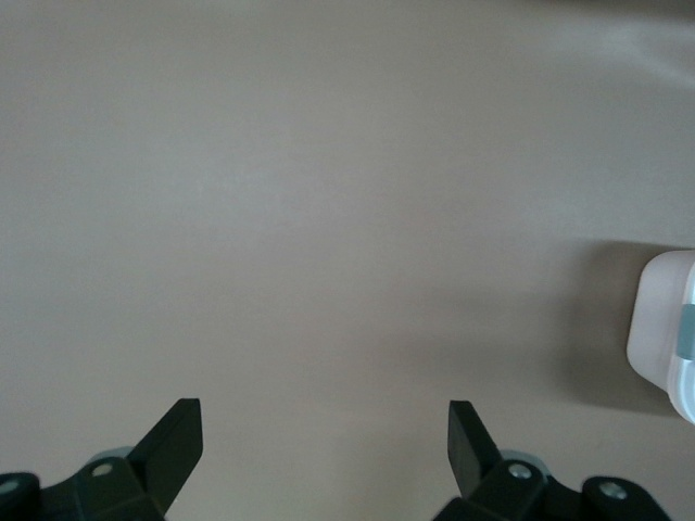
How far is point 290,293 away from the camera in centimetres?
66.3

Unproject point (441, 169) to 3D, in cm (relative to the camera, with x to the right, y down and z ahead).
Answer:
(13.7, -14.5, 63.9)

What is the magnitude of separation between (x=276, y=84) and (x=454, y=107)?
27.3cm

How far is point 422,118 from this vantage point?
634 mm

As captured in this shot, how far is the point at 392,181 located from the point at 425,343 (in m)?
0.256

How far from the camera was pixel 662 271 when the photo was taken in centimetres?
57.4

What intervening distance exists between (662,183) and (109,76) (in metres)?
0.863

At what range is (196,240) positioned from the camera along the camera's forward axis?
0.663 metres

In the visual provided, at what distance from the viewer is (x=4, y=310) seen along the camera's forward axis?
68.5 cm

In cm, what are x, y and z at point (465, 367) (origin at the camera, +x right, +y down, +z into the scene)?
(17.9, 16.0, 65.9)

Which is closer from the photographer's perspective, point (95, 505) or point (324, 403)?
point (95, 505)

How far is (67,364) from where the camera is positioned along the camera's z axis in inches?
27.07

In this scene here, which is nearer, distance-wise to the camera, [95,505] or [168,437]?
[95,505]

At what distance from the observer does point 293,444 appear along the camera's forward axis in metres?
0.680

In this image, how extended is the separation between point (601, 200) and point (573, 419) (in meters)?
0.343

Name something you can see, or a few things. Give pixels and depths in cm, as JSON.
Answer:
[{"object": "box", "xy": [668, 332], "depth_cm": 53.8}]

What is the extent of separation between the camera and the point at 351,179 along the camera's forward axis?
646mm

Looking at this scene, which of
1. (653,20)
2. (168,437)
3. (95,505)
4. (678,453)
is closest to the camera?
(95,505)
